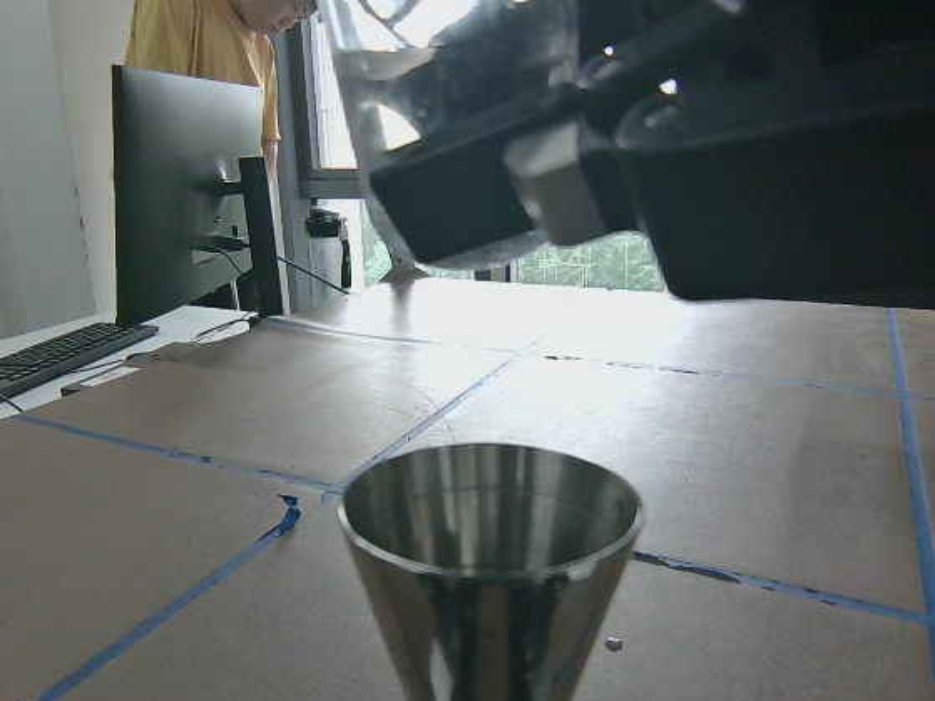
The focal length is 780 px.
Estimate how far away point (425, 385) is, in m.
0.846
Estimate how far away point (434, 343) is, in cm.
100.7
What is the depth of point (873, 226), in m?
0.108
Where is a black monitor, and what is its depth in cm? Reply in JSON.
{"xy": [188, 169], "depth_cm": 108.6}
